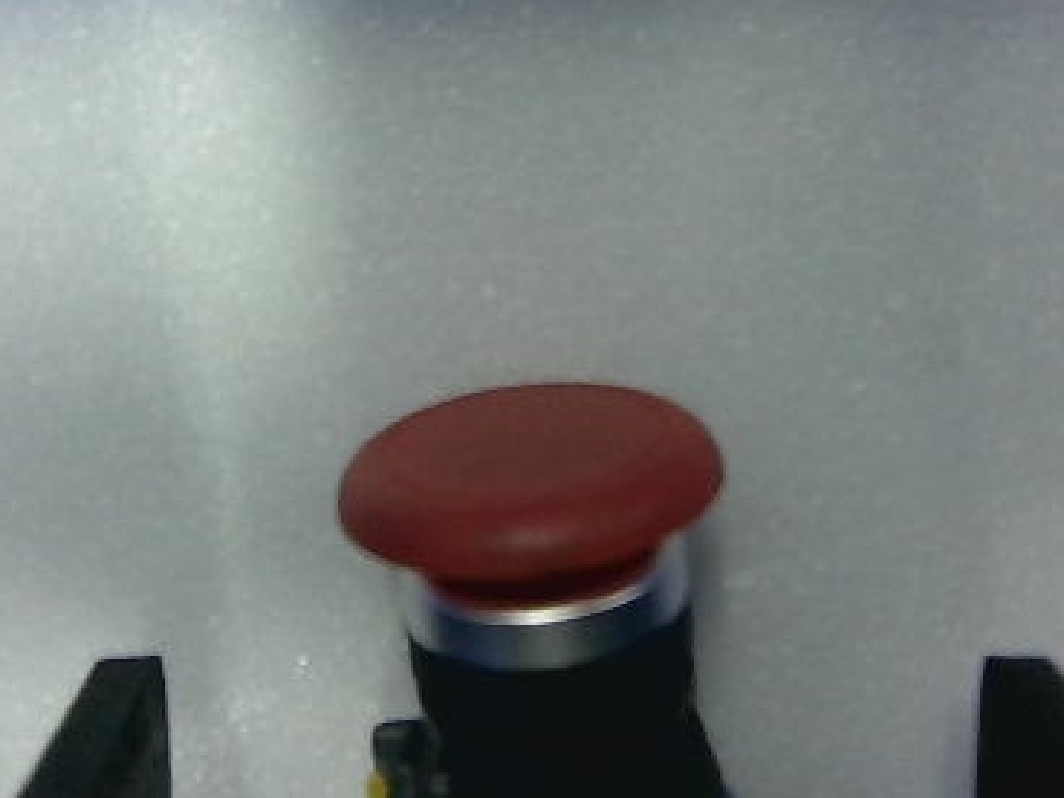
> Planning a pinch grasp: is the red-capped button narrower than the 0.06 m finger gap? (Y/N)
Y
